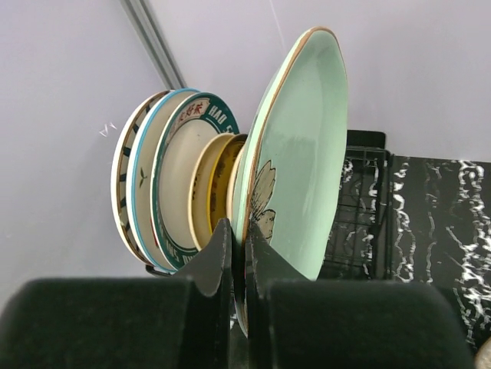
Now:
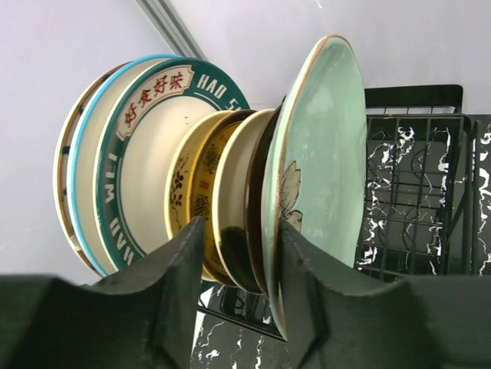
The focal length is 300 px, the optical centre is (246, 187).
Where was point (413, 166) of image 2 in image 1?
[351, 191]
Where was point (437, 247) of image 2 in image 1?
[369, 253]
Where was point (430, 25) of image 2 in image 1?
[364, 88]
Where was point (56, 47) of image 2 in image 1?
[75, 68]
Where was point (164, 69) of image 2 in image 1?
[195, 99]
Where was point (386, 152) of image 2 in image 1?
hidden
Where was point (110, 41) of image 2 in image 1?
[116, 67]
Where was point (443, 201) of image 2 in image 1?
[372, 218]
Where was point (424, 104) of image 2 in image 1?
[359, 144]
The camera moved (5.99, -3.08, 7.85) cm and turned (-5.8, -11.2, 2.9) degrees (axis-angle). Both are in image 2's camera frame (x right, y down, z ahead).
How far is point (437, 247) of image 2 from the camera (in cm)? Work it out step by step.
Match in image 1: (369, 253)
Lens distortion: small
Corrected for the turn = (369, 253) rotated by (5.8, 11.2, -2.9) degrees = (444, 219)
Disparity in y = 219 - 247 = -28 px
Pixels from centre = 219 - 187 = 32 px
Depth = (focal length × move down - pixels from centre × move ahead) / disparity = (300 × (-3.08) - 32 × 7.85) / (-28) = (-924 - 251.2) / (-28) = -1175.2 / (-28) = 42.0 cm
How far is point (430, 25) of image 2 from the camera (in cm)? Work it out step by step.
Match in image 1: (364, 88)
Lens distortion: small
Corrected for the turn = (364, 88) rotated by (5.8, 11.2, -2.9) degrees = (439, 32)
Disparity in x = 439 - 430 = 9 px, too small to triangulate
Estimated depth ≈ 37.0 cm
